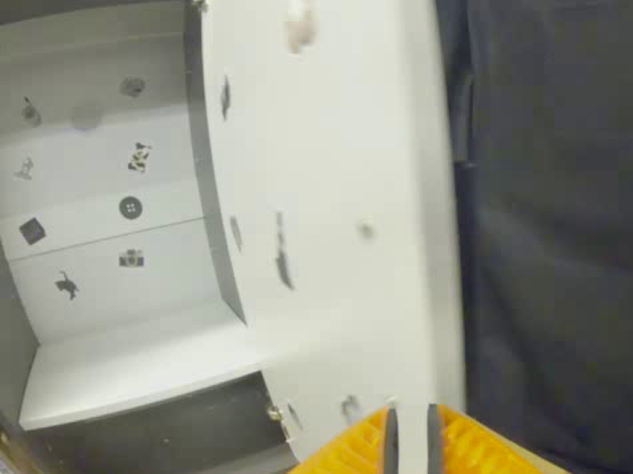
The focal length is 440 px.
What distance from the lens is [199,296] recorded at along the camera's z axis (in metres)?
0.763

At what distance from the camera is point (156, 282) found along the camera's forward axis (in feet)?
2.377

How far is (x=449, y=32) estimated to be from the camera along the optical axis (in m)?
0.945

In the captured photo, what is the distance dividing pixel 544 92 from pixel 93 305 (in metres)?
1.007

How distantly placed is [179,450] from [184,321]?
0.782 ft

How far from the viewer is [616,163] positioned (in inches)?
27.14

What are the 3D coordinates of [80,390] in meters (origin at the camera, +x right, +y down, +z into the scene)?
(-0.308, 0.211, 0.459)

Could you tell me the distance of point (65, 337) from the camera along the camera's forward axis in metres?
0.638

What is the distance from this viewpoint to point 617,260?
0.718 metres

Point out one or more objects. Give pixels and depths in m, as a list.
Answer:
- empty white shelf [139, 368]: 0.517 m

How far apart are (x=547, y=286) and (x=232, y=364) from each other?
733 mm

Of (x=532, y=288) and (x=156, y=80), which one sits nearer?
(x=156, y=80)

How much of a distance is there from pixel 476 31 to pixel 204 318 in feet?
3.212

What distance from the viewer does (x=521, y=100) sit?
0.866 m

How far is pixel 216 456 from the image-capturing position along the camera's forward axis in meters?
0.570

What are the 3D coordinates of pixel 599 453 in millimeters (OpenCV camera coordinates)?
(667, 638, 794)
